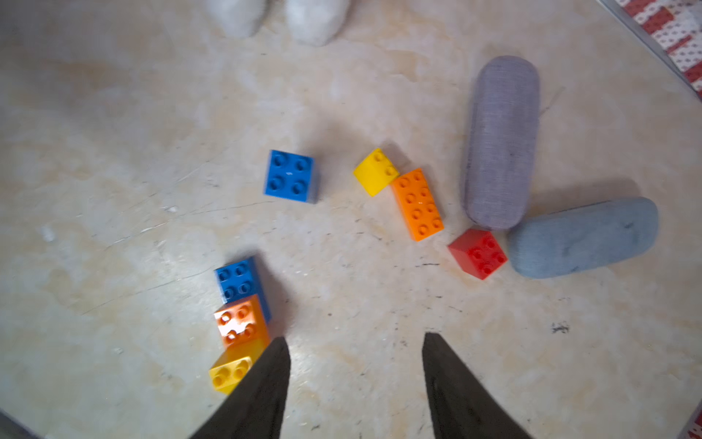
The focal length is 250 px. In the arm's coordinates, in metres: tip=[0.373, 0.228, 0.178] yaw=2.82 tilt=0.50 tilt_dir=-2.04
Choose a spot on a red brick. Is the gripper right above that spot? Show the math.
Red brick: pixel (478, 253)
Spot straight below the gripper: (341, 272)
Error right in the image ≈ 0.130 m
Error up in the image ≈ 0.022 m
Image right, in the arm's axes = (cos(yaw), sin(yaw)) = (cos(2.82), sin(2.82)) = (-0.949, 0.316)
Image up, in the arm's axes = (-sin(yaw), cos(yaw)) = (-0.316, -0.949)
Move = error right · image right + error up · image up = 0.130 · (-0.949, 0.316) + 0.022 · (-0.316, -0.949) = (-0.130, 0.020) m
New position = tip + move = (0.373, 0.228) + (-0.130, 0.020) = (0.243, 0.248) m
Length of the move = √((-0.130)² + 0.020²) = 0.132 m
Lined up (within 0.02 m)? 0.132 ≥ 0.02, so no
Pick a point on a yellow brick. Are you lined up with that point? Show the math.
Yellow brick: pixel (375, 171)
Spot straight below the gripper: (341, 272)
Error right in the image ≈ 0.031 m
Error up in the image ≈ 0.095 m
Image right, in the arm's axes = (cos(yaw), sin(yaw)) = (cos(2.82), sin(2.82)) = (-0.949, 0.316)
Image up, in the arm's axes = (-sin(yaw), cos(yaw)) = (-0.316, -0.949)
Move = error right · image right + error up · image up = 0.031 · (-0.949, 0.316) + 0.095 · (-0.316, -0.949) = (-0.059, -0.080) m
New position = tip + move = (0.373, 0.228) + (-0.059, -0.080) = (0.314, 0.148) m
Length of the move = √((-0.059)² + (-0.080)²) = 0.099 m
Lined up (within 0.02 m)? 0.099 ≥ 0.02, so no
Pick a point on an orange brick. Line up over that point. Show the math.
Orange brick: pixel (418, 203)
Spot straight below the gripper: (341, 272)
Error right in the image ≈ 0.077 m
Error up in the image ≈ 0.068 m
Image right, in the arm's axes = (cos(yaw), sin(yaw)) = (cos(2.82), sin(2.82)) = (-0.949, 0.316)
Image up, in the arm's axes = (-sin(yaw), cos(yaw)) = (-0.316, -0.949)
Move = error right · image right + error up · image up = 0.077 · (-0.949, 0.316) + 0.068 · (-0.316, -0.949) = (-0.095, -0.040) m
New position = tip + move = (0.373, 0.228) + (-0.095, -0.040) = (0.278, 0.188) m
Length of the move = √((-0.095)² + (-0.040)²) = 0.103 m
Lined up before the move (within 0.02 m)? 0.103 ≥ 0.02, so no
